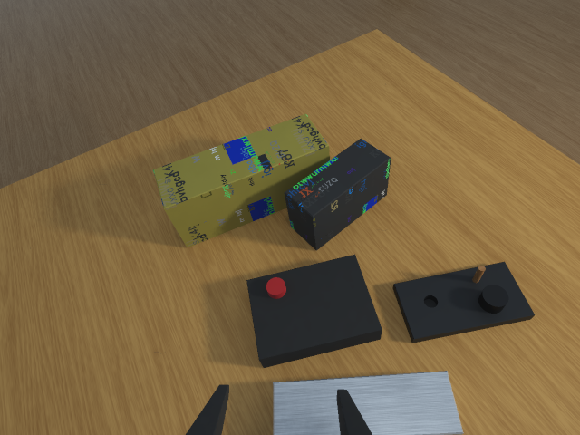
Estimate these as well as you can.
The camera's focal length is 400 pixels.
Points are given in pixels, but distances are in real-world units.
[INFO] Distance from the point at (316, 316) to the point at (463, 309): 11.4 cm
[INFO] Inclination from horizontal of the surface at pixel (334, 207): 89°
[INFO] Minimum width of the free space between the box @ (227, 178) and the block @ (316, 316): 7.1 cm
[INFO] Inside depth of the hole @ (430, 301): 0.7 cm
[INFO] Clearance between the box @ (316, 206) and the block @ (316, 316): 2.4 cm
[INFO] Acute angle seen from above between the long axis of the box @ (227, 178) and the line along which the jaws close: 24°
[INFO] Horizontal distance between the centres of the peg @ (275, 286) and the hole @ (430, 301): 12.2 cm
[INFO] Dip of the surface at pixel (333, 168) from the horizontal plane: 0°
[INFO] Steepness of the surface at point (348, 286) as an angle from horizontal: 0°
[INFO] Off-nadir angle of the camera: 37°
